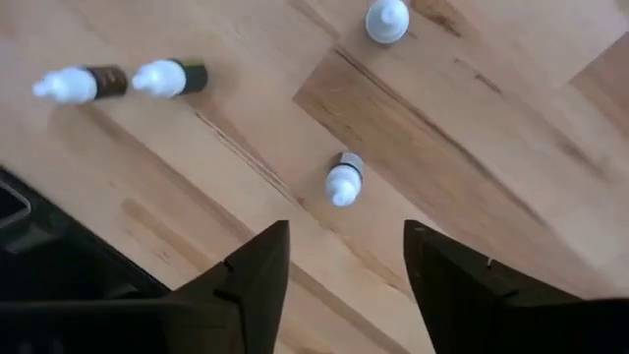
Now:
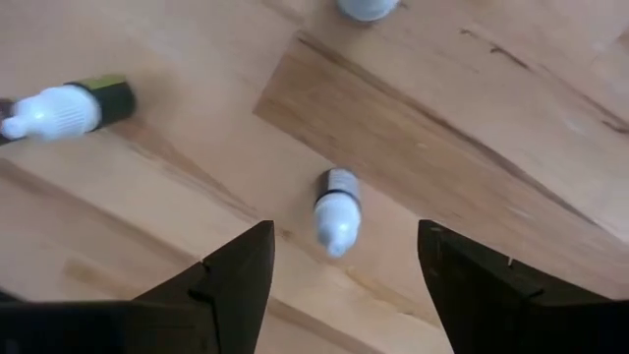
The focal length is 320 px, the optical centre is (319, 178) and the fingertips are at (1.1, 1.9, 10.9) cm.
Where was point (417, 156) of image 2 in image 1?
[411, 150]
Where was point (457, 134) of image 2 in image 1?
[445, 137]
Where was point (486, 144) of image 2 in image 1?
[466, 148]
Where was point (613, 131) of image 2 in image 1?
[566, 152]
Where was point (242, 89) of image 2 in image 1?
[287, 81]
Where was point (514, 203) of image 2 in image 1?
[486, 201]
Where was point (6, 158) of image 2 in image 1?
[103, 110]
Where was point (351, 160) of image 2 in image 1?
[360, 146]
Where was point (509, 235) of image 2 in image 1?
[480, 228]
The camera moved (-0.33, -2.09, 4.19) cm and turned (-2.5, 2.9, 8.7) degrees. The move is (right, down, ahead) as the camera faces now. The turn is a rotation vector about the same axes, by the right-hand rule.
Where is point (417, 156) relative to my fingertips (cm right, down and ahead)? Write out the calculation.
Same point in image 1: (411, 150)
Lens distortion: small
Without the rotation = (411, 150) rotated by (2.5, -2.9, -8.7) degrees = (388, 124)
Parallax in y = 124 − 156 = -32 px
Pixels from centre = 124 − 178 = -54 px
Depth = (focal length × move down − pixels from centre × move ahead) / parallax = (320 × (-2.09) − (-54) × 4.19) / (-32) = (-668.8 − (-226.26)) / (-32) = -442.54 / (-32) = 13.8 cm
Right of the camera = (x − centre x) × depth / focal length = (417 − 319) × 13.8 / 320 = 4.2 cm
Down from the camera = (y − centre y) × depth / focal length = (156 − 178) × 13.8 / 320 = -0.9 cm
Offset = (right, down, depth) − fingertips = (4.2, -0.9, 13.8) − (1.1, 1.9, 10.9) = (3.1, -2.8, 2.9) cm
Would the fingertips close on that exact spot? no
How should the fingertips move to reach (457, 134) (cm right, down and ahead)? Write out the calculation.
Same point in image 1: (445, 137)
Lens distortion: small
Without the rotation = (445, 137) rotated by (2.5, -2.9, -8.7) degrees = (419, 106)
Parallax in x = 419 − 457 = -38 px
Pixels from centre = 419 − 319 = 100 px
Depth = (focal length × move right − pixels from centre × move ahead) / parallax = (320 × (-0.33) − 100 × 4.19) / (-38) = (-105.6 − 419) / (-38) = -524.6 / (-38) = 13.8 cm
Right of the camera = (x − centre x) × depth / focal length = (457 − 319) × 13.8 / 320 = 6.0 cm
Down from the camera = (y − centre y) × depth / focal length = (134 − 178) × 13.8 / 320 = -1.9 cm
Offset = (right, down, depth) − fingertips = (6.0, -1.9, 13.8) − (1.1, 1.9, 10.9) = (4.9, -3.8, 2.9) cm
Would the fingertips close on that exact spot? no
